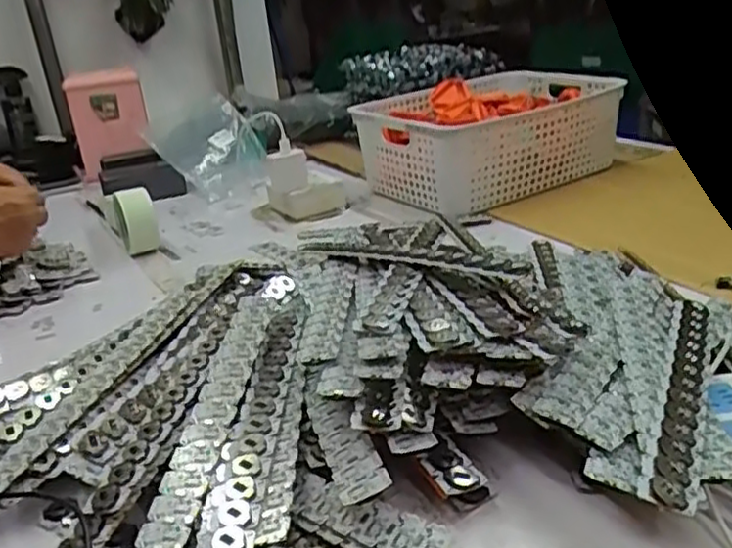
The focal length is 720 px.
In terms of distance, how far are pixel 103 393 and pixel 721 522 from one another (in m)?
0.425

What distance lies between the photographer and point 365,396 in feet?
1.458

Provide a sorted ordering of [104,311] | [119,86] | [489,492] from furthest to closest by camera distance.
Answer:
[119,86] → [104,311] → [489,492]

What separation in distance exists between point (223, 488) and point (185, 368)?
0.124m

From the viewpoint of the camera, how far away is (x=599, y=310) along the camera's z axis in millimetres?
564

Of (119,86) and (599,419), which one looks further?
(119,86)

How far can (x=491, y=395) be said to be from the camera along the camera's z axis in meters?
0.476

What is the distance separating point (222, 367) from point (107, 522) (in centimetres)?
13.2

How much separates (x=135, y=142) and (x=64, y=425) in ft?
3.206

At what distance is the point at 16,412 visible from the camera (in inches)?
21.43

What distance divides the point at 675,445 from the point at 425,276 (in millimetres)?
225

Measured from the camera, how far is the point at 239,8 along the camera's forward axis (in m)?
1.388

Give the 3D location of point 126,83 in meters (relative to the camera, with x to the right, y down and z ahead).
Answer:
(-0.397, -0.316, 1.193)

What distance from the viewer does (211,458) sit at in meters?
0.461

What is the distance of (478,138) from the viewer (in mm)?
893

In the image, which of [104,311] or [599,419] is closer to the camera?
[599,419]

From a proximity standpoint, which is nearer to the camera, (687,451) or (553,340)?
(687,451)

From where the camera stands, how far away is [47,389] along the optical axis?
1.846 ft

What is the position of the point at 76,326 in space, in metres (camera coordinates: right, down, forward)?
(-0.308, 0.056, 0.765)

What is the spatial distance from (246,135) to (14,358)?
540 millimetres

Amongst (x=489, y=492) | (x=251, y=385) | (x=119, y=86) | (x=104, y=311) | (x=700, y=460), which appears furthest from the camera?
(x=119, y=86)

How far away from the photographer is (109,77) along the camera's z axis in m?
1.188

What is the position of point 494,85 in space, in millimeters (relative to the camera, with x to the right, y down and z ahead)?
(204, -298, 1138)
